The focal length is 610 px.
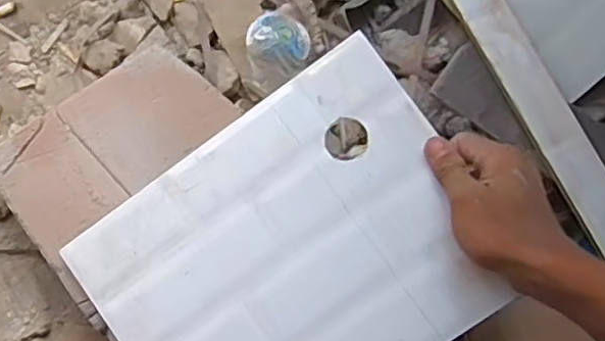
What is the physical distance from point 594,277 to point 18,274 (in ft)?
1.64

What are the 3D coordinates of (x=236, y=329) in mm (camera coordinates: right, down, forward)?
(-57, 135, 503)

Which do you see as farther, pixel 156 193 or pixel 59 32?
pixel 59 32

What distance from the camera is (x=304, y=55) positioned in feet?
2.28

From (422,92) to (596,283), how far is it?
0.32 m

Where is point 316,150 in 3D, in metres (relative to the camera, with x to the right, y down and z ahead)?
(0.010, -0.016, 0.516)

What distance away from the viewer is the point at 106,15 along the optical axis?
68.5 centimetres

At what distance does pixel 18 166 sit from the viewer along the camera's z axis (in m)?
0.53

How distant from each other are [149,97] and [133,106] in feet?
0.06

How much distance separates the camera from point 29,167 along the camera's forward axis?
530 millimetres

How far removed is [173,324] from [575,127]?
45.3cm

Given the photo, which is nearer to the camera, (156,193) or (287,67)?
(156,193)

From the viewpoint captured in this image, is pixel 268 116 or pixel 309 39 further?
pixel 309 39

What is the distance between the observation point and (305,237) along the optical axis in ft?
1.68

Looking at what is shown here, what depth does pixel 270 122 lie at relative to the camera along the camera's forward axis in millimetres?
517

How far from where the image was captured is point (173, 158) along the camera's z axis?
565 mm

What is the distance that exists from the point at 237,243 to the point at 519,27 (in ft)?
1.26

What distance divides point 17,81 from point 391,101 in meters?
0.40

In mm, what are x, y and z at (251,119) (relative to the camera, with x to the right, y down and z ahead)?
(-45, -42, 520)

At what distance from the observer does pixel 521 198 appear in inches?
17.94

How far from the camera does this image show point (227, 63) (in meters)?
0.70
